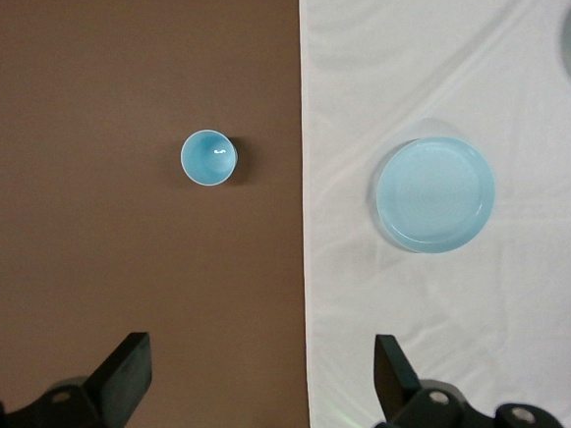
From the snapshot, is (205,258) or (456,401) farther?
(205,258)

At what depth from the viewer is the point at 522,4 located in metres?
0.56

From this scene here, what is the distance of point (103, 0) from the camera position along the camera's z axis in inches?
22.37

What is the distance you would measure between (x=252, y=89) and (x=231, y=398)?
52.7cm

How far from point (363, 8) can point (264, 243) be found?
39.2 cm

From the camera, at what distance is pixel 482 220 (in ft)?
1.97

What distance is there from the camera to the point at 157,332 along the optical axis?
654 millimetres

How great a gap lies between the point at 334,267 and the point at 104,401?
0.53 m

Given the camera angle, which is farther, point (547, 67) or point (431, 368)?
point (431, 368)

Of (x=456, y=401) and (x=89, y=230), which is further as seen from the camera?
(x=89, y=230)

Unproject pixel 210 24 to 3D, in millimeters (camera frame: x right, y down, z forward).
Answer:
(-113, -287, 571)

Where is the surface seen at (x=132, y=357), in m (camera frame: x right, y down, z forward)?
(-0.054, 0.051, 0.133)

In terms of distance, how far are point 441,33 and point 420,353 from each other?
0.52 m

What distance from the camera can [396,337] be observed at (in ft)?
2.12

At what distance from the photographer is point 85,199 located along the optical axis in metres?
0.62

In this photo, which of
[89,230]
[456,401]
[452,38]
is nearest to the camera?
[456,401]

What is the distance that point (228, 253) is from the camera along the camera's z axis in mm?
629

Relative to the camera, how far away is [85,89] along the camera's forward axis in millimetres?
590

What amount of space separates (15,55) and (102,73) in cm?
13.7

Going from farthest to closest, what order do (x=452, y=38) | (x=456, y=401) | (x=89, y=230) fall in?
(x=89, y=230)
(x=452, y=38)
(x=456, y=401)

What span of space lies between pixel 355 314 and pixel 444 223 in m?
0.21

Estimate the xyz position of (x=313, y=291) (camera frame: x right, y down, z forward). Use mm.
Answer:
(46, 129, 637)

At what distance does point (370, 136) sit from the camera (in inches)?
23.37
